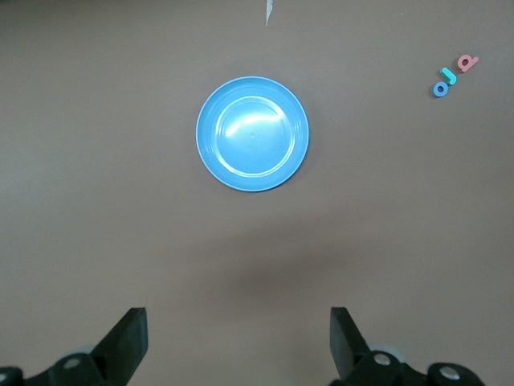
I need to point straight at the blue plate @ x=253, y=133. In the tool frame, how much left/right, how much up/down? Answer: left 1 millimetre, up 139 millimetres
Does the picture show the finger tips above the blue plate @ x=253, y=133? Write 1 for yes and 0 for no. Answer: 0
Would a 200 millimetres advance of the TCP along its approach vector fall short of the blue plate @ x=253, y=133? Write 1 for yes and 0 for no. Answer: 1
